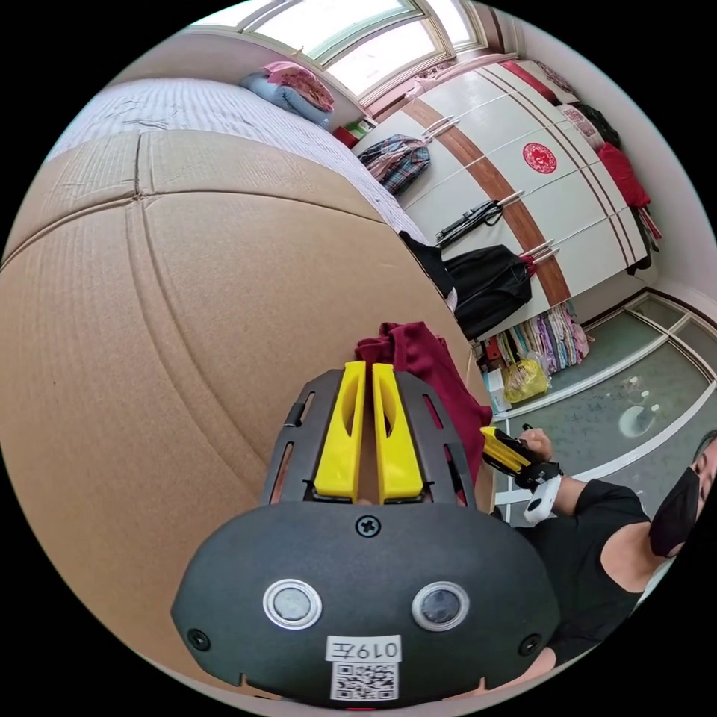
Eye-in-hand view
Say the depth of point column 526, row 390. Roughly is fine. Tell me briefly. Answer: It's about 1.9 m away.
Tell which is farther away: point column 444, row 224 or point column 535, row 419. Tell me briefly. Answer: point column 444, row 224
How far from the camera would you say point column 463, row 314 is? Roughly is fine. Tell me briefly. Answer: Looks like 2.0 m.
point column 415, row 205 or point column 523, row 249 nearer to camera
Tell me briefly. Answer: Looks like point column 523, row 249.
Range to point column 526, row 222? Roughly is fine. Tell me briefly. Answer: It's 1.5 m away.
Kindly provide the distance between point column 535, row 419 and point column 463, row 314. Roughly is fine. Tell me briefly. Answer: Straight line: 1.3 m.
